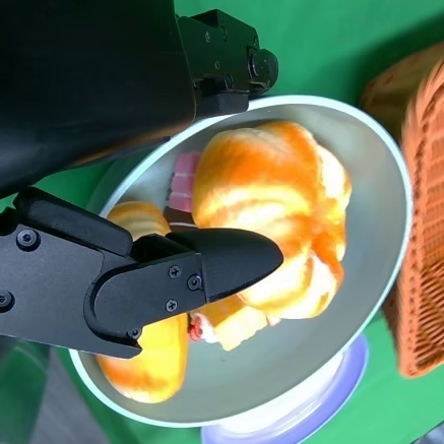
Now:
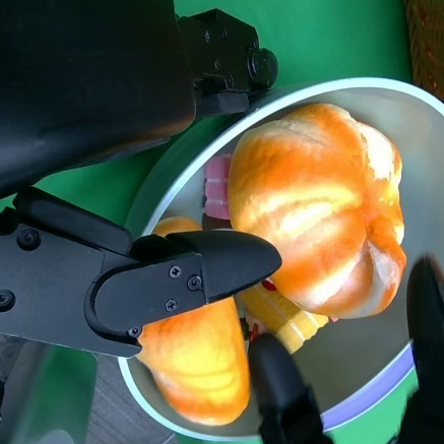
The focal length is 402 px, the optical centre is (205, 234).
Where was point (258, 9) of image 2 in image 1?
hidden
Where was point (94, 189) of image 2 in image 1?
hidden
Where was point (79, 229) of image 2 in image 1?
on the gripper
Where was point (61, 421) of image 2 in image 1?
[5, 433]
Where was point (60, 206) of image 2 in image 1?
on the gripper
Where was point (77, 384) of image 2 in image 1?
[24, 397]
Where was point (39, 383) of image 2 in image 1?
out of view
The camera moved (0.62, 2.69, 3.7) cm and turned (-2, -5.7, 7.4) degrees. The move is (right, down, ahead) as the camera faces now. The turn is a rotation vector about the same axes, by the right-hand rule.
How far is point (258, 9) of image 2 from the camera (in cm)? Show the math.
In image 1: hidden, so can't triangulate
Depth by eye ≈ 22.3 cm
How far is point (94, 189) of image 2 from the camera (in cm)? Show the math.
In image 1: hidden, so can't triangulate
Depth by eye ≈ 23.7 cm
